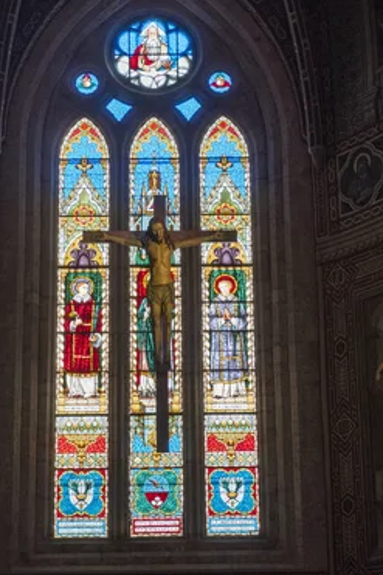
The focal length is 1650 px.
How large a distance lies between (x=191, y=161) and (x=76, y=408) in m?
3.92

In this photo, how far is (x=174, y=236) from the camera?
72.5 feet

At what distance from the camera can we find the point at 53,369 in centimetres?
2206

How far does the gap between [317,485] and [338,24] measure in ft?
21.5

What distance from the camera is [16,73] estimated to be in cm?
2320

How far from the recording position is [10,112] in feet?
75.7

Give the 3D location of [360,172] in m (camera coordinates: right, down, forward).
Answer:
(2.26, -1.54, 22.18)

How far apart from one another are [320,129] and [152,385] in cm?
419

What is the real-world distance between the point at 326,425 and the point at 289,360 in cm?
105

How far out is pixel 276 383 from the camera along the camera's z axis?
71.7 ft

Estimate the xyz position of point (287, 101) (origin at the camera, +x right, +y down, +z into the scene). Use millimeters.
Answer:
(1350, -2612, 23207)

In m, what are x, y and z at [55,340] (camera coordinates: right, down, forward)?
(-1.84, 0.71, 22.24)

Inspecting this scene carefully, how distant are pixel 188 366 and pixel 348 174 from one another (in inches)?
133

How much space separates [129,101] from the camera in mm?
23689

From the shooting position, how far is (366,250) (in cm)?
2174

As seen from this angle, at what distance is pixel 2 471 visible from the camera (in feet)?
69.8

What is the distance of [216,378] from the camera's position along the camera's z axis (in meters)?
22.2

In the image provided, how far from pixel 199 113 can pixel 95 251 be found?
2.56m
